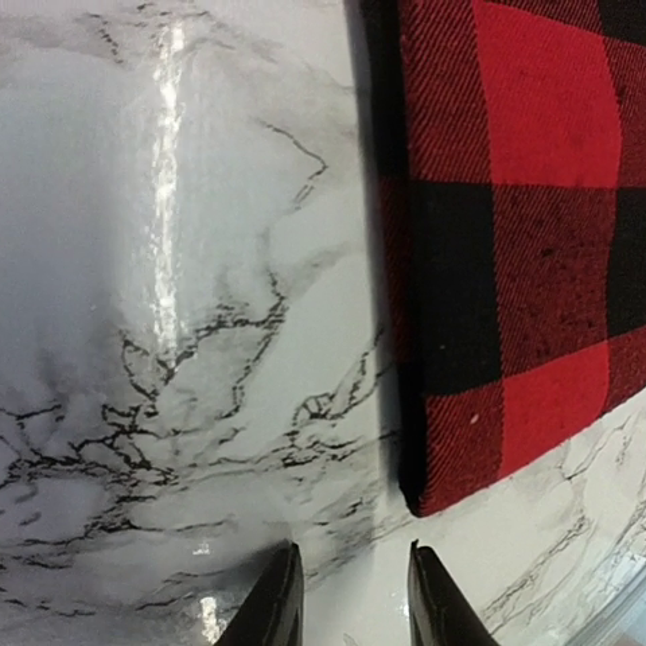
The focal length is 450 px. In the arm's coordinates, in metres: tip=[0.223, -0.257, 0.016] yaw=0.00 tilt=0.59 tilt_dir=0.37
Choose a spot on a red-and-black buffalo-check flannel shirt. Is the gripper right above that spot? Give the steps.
Red-and-black buffalo-check flannel shirt: at (556, 137)
Going straight down, the gripper lands at: (335, 547)
Gap right in the picture ≈ 0.045 m
Gap up in the picture ≈ 0.094 m
Picture right, in the arm's axes = (cos(yaw), sin(yaw)) = (cos(0.00), sin(0.00)) = (1.000, 0.000)
Picture up, in the arm's axes = (-sin(yaw), cos(yaw)) = (0.000, 1.000)
Move = gap right · picture right + gap up · picture up = 0.045 · (1.000, 0.000) + 0.094 · (0.000, 1.000) = (0.045, 0.094) m
Target = tip + move = (0.223, -0.257) + (0.045, 0.094) = (0.268, -0.163) m
Distance to move = √(0.045² + 0.094²) = 0.104 m
Lined up (within 0.02 m)? 0.104 ≥ 0.02, so no
